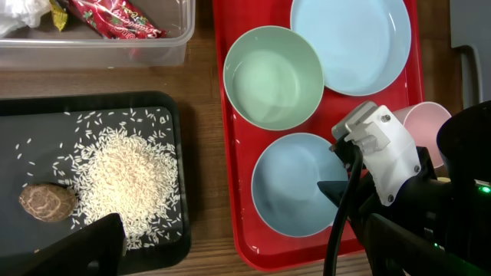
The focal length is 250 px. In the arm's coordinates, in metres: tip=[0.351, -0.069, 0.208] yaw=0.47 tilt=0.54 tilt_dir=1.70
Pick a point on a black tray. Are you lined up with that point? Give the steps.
Black tray: at (33, 234)
Where the gripper would land: (210, 174)
Offset right in the picture ≈ -0.189 m
Offset up in the picture ≈ -0.062 m
Picture right, in the arm's axes = (cos(yaw), sin(yaw)) = (cos(0.47), sin(0.47)) = (0.892, 0.453)
Picture up, in the arm's axes = (-sin(yaw), cos(yaw)) = (-0.453, 0.892)
Move = offset right × picture right + offset up × picture up = -0.189 × (0.892, 0.453) + (-0.062) × (-0.453, 0.892) = (-0.141, -0.141) m
New position = tip + move = (0.351, -0.069) + (-0.141, -0.141) = (0.210, -0.210) m
Length of the move = √((-0.141)² + (-0.141)²) = 0.199 m
Lined up (within 0.02 m)? 0.199 ≥ 0.02, so no
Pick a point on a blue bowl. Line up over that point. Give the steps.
Blue bowl: at (297, 163)
Where the gripper would land: (210, 174)
Offset right in the picture ≈ 0.115 m
Offset up in the picture ≈ 0.014 m
Picture right, in the arm's axes = (cos(yaw), sin(yaw)) = (cos(0.47), sin(0.47)) = (0.892, 0.453)
Picture up, in the arm's axes = (-sin(yaw), cos(yaw)) = (-0.453, 0.892)
Move = offset right × picture right + offset up × picture up = 0.115 × (0.892, 0.453) + 0.014 × (-0.453, 0.892) = (0.096, 0.065) m
New position = tip + move = (0.351, -0.069) + (0.096, 0.065) = (0.447, -0.004) m
Length of the move = √(0.096² + 0.065²) = 0.116 m
Already lined up (within 0.02 m)? 0.116 ≥ 0.02, so no
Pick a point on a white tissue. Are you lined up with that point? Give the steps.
White tissue: at (21, 11)
Where the gripper would land: (210, 174)
Offset right in the picture ≈ -0.195 m
Offset up in the picture ≈ 0.168 m
Picture right, in the arm's axes = (cos(yaw), sin(yaw)) = (cos(0.47), sin(0.47)) = (0.892, 0.453)
Picture up, in the arm's axes = (-sin(yaw), cos(yaw)) = (-0.453, 0.892)
Move = offset right × picture right + offset up × picture up = -0.195 × (0.892, 0.453) + 0.168 × (-0.453, 0.892) = (-0.250, 0.062) m
New position = tip + move = (0.351, -0.069) + (-0.250, 0.062) = (0.101, -0.007) m
Length of the move = √((-0.250)² + 0.062²) = 0.258 m
Lined up (within 0.02 m)? 0.258 ≥ 0.02, so no
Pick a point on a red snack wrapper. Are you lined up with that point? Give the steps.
Red snack wrapper: at (111, 16)
Where the gripper would land: (210, 174)
Offset right in the picture ≈ -0.109 m
Offset up in the picture ≈ 0.171 m
Picture right, in the arm's axes = (cos(yaw), sin(yaw)) = (cos(0.47), sin(0.47)) = (0.892, 0.453)
Picture up, in the arm's axes = (-sin(yaw), cos(yaw)) = (-0.453, 0.892)
Move = offset right × picture right + offset up × picture up = -0.109 × (0.892, 0.453) + 0.171 × (-0.453, 0.892) = (-0.175, 0.103) m
New position = tip + move = (0.351, -0.069) + (-0.175, 0.103) = (0.176, 0.034) m
Length of the move = √((-0.175)² + 0.103²) = 0.203 m
Lined up (within 0.02 m)? 0.203 ≥ 0.02, so no
